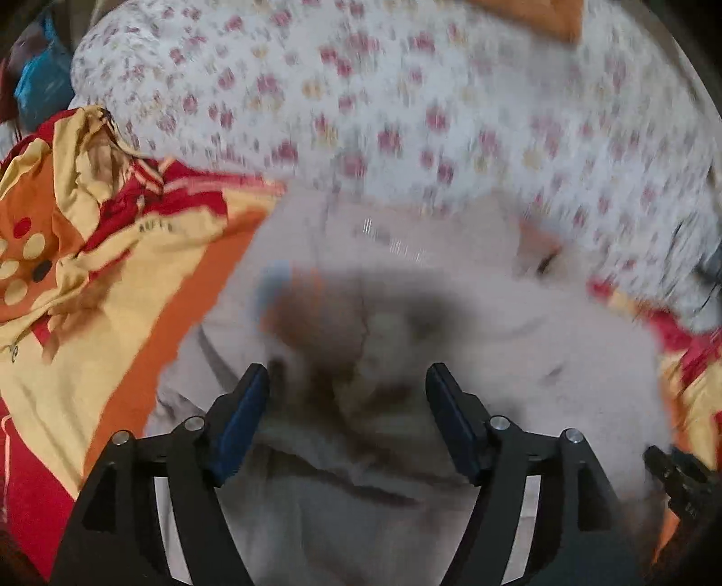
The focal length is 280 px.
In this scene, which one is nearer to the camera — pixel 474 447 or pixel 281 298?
pixel 474 447

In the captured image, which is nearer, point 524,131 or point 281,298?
point 281,298

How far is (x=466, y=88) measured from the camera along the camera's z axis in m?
0.232

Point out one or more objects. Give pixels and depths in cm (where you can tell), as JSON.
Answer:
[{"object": "white floral quilt", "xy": [406, 113], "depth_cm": 24.3}, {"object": "beige zip jacket", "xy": [519, 361]}]

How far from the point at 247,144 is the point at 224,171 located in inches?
1.82

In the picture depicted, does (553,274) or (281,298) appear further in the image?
(553,274)

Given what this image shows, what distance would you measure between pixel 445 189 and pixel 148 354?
0.306m

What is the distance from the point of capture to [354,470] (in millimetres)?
96

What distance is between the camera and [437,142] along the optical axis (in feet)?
0.825

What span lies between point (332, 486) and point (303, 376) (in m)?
0.051

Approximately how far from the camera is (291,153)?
272mm

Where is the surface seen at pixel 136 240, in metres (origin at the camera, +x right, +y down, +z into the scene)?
(-0.192, -0.051, 0.195)

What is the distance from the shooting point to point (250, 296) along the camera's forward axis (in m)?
0.137

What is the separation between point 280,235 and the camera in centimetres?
17.2

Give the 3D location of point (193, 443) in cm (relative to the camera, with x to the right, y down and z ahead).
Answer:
(-4.4, 4.2, 6.2)

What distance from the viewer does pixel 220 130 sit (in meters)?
0.263

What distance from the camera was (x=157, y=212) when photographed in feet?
0.767

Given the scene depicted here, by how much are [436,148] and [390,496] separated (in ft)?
0.978
